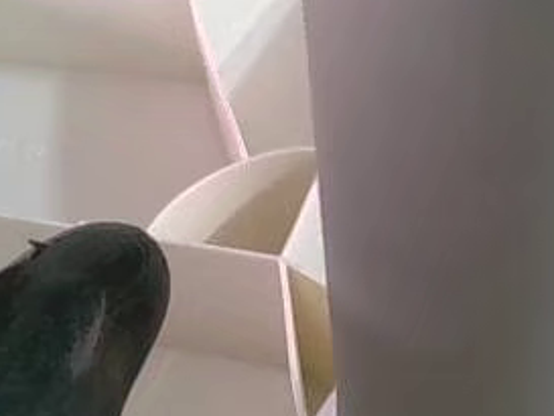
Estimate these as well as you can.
measured depth of the surface at (84, 94) - 0.266 m
the surface at (429, 272) depth value - 0.063 m
depth reading for the surface at (400, 311) - 0.068 m
